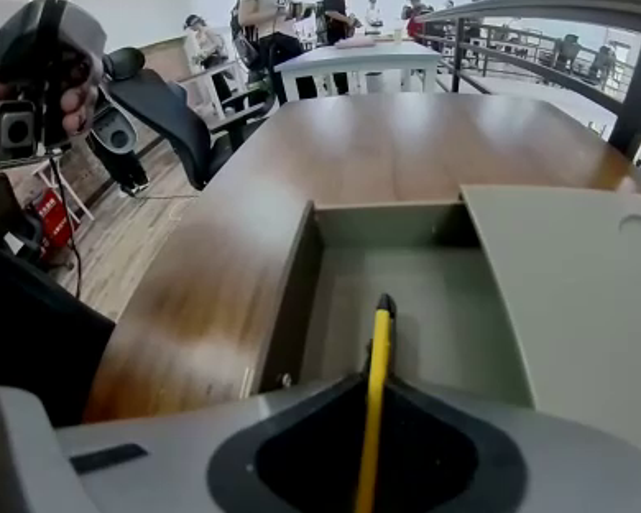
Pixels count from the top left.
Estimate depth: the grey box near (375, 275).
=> 16 centimetres
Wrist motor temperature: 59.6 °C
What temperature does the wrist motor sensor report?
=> 59.6 °C
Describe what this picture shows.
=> A gripper holds a yellow stick-like item with a dark tip over an open, empty grey box on a brown wooden table, with chairs, a white table and people in the background.
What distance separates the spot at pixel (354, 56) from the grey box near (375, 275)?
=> 133 centimetres
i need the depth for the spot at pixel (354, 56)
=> 104 centimetres
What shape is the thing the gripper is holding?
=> It is long, thin and straight, like a stick or a pen.
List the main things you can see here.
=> Gripper, yellow stick-like item, grey box, wooden table, office chair, white table, railing, people
